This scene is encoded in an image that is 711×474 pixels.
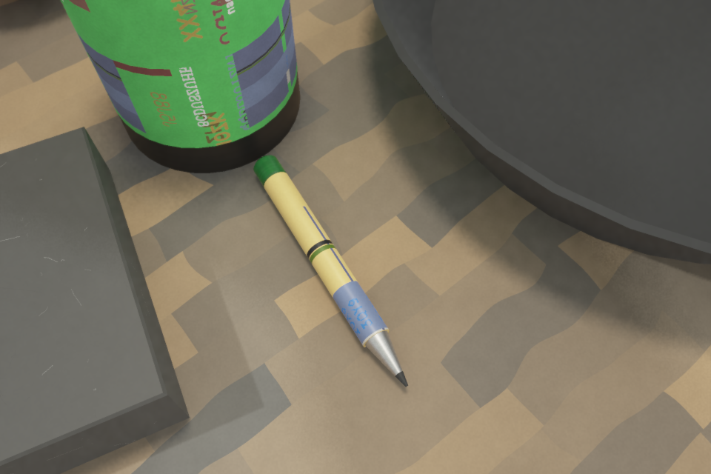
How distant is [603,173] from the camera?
22.0 centimetres

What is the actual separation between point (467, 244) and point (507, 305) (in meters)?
0.02

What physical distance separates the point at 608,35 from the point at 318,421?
18.5 cm

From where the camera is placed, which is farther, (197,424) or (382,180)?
(382,180)

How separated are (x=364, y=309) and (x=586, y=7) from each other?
0.16 meters

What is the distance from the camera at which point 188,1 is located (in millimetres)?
162

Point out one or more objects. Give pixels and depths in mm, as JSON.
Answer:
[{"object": "pen", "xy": [329, 264], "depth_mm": 198}]

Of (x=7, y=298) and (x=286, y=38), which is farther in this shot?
(x=286, y=38)

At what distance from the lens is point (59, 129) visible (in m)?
0.23

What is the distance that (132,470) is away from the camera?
0.582 feet

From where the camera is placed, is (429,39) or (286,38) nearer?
(286,38)

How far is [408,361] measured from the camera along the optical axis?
192mm

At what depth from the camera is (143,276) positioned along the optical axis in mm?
203

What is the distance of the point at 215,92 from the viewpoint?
192 mm

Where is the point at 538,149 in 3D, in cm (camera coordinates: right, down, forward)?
(6.4, -3.1, 22.5)

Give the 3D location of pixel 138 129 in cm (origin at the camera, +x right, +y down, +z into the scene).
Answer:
(-7.2, -3.6, 21.2)

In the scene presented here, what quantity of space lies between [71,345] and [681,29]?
9.74 inches

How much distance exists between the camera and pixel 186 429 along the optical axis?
18.3 cm
